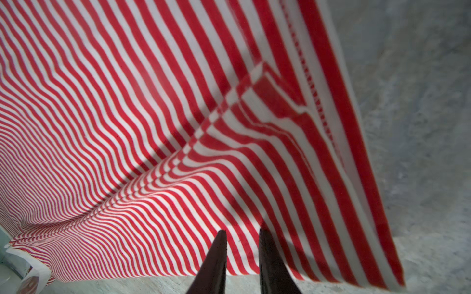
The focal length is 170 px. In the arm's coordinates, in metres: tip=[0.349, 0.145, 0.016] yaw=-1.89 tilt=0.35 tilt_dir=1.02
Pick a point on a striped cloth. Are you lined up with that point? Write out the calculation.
Striped cloth: at (152, 127)
Spot straight below the gripper: (243, 226)
Offset right in the image ≈ -0.056 m
Offset up in the image ≈ 0.054 m
Image right, in the arm's axes = (cos(yaw), sin(yaw)) = (cos(-1.89), sin(-1.89)) = (-0.314, -0.949)
Image up, in the arm's axes = (-sin(yaw), cos(yaw)) = (0.949, -0.314)
Move = offset right × image right + offset up × image up = -0.056 × (-0.314, -0.949) + 0.054 × (0.949, -0.314) = (0.069, 0.036) m
Goal = tip + move = (0.349, 0.145) + (0.069, 0.036) = (0.418, 0.181) m
Length of the move = √(0.069² + 0.036²) = 0.078 m
Lined up (within 0.02 m)? 0.078 ≥ 0.02, so no
